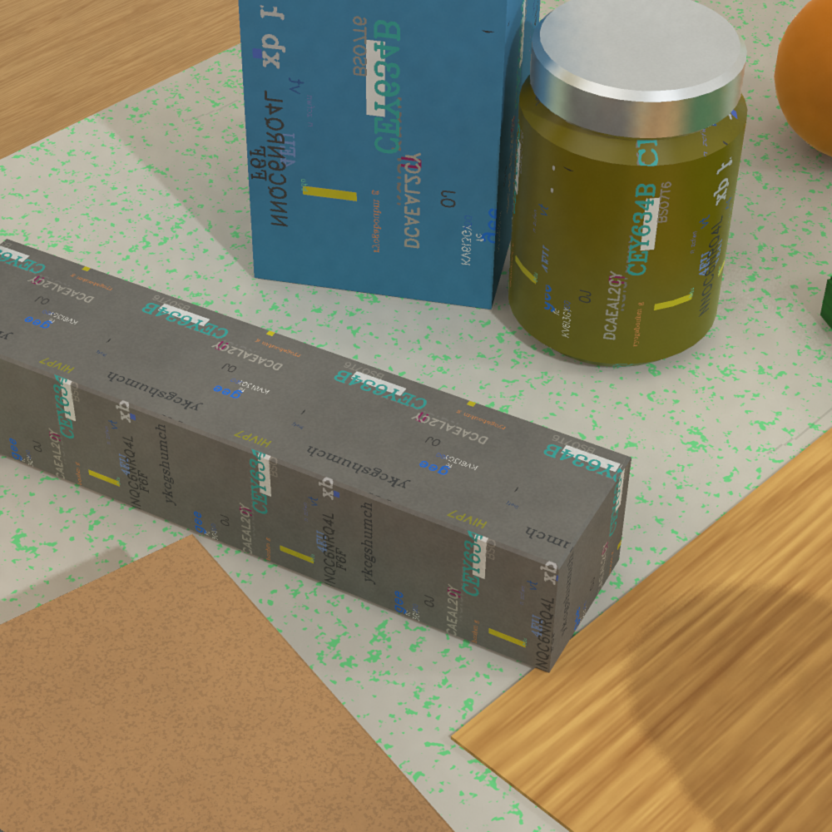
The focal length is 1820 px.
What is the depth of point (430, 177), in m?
0.526
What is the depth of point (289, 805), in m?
0.371
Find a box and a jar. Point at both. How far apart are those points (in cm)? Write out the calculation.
Box: pixel (308, 457), depth ~ 44.6 cm
Jar: pixel (626, 177), depth ~ 48.4 cm
Gap in the image plane ~ 11.0 cm
Depth gap = 48.4 - 44.6 = 3.8 cm
Total distance = sqrt(gap in the image plane**2 + depth gap**2) = sqrt(11.0**2 + 3.8**2) = 11.6 cm
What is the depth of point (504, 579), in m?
0.430
